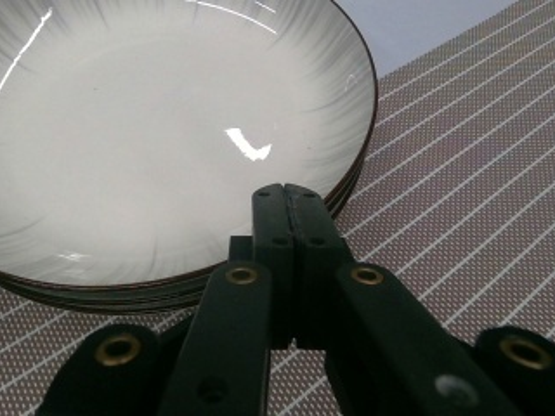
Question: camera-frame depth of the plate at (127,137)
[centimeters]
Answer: Estimated at 17.9 centimeters.

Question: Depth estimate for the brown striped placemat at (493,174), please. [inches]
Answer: The camera is 7.3 inches from the brown striped placemat at (493,174).

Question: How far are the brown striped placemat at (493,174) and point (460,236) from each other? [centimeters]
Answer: ~4.2 centimeters

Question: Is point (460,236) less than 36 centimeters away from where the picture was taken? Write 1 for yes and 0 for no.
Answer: 1

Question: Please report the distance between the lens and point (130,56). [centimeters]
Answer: Close to 20.4 centimeters.

